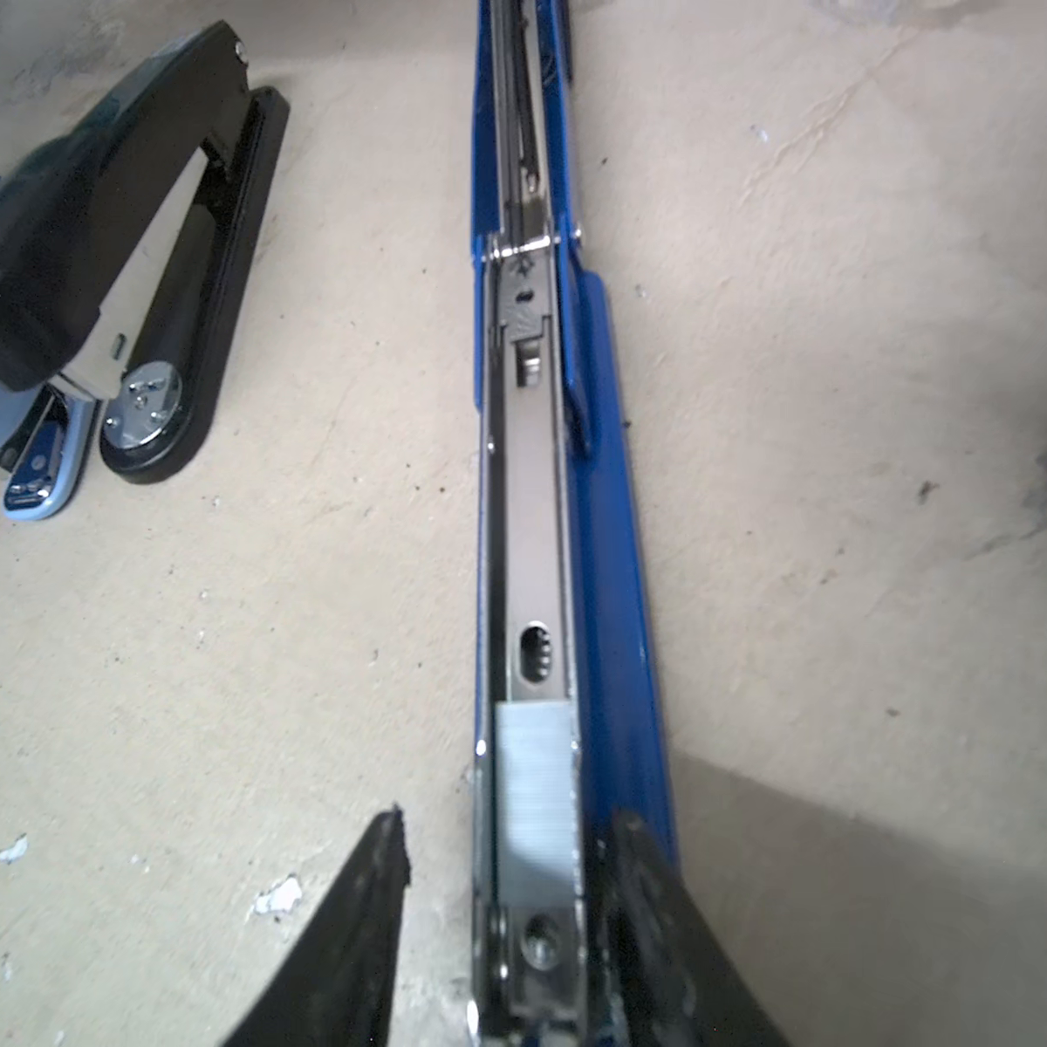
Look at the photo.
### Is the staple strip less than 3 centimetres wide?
Yes.

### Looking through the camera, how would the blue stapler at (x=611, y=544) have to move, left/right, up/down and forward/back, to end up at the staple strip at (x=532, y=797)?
1.8 centimetres to the left, 3.4 centimetres down, 3.3 centimetres back.

